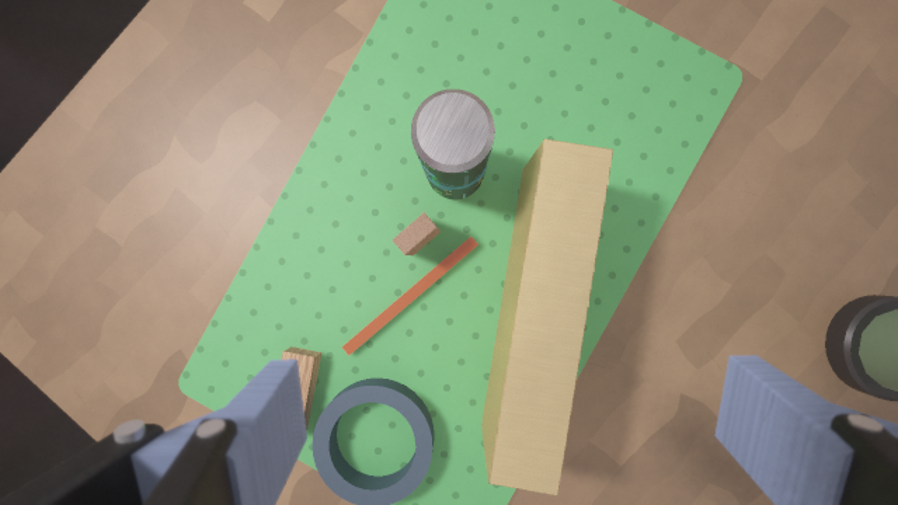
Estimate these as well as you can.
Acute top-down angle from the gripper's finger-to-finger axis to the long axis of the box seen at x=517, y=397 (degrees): 80°
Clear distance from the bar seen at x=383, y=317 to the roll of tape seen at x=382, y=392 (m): 0.026 m
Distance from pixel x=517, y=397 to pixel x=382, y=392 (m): 0.135 m
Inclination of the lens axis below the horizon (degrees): 88°
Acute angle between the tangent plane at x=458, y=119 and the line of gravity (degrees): 90°
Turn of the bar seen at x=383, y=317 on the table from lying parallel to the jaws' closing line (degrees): 40°
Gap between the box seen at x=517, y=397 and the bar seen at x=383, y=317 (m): 0.029 m
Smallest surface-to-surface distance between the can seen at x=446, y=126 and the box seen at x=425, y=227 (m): 0.023 m
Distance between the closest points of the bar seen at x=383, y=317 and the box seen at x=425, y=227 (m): 0.021 m
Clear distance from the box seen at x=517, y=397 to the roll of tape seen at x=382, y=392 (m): 0.044 m
